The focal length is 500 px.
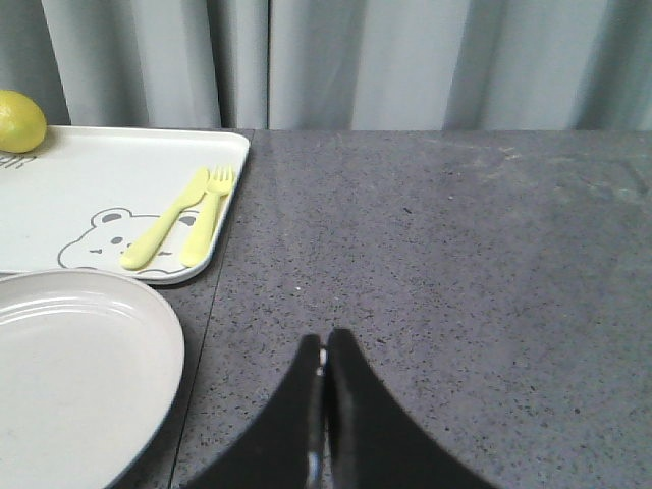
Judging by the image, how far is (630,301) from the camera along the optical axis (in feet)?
1.28

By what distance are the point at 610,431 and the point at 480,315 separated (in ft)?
0.35

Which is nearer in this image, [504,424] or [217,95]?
[504,424]

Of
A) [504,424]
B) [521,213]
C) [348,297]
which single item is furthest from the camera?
[521,213]

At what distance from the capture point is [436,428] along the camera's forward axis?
0.30 m

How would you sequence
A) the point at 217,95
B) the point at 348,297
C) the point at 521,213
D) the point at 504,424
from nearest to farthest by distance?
1. the point at 504,424
2. the point at 348,297
3. the point at 521,213
4. the point at 217,95

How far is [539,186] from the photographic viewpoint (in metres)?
0.53

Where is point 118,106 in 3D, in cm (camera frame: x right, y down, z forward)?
(-26.2, -16.2, 64.9)

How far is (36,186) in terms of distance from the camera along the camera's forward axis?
503 mm

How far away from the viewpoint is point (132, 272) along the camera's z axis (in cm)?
40.0

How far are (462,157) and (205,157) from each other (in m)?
0.29

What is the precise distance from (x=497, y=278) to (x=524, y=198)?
0.14m

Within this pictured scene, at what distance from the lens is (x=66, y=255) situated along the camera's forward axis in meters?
0.42

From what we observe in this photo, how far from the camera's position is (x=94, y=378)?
0.32 m

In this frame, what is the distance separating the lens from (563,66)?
0.62 m

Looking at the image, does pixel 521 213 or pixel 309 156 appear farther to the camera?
pixel 309 156

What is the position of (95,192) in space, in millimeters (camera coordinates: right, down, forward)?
(-225, -40, 499)

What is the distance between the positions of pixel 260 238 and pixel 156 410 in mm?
189

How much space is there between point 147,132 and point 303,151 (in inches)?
7.28

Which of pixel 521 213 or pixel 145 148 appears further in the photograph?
pixel 145 148

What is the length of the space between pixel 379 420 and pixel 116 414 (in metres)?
0.27

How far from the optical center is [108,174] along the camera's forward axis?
1.730 feet

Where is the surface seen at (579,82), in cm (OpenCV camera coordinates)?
(31.5, -18.5, 62.3)
